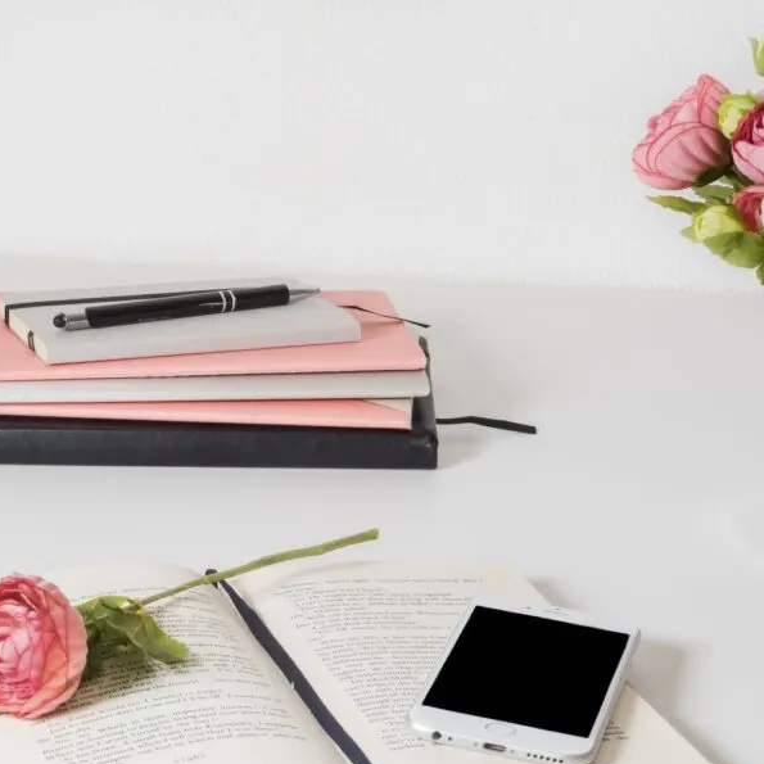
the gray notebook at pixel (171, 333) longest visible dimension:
167 millimeters
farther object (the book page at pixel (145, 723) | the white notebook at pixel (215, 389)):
The white notebook
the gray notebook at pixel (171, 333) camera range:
1115 millimeters
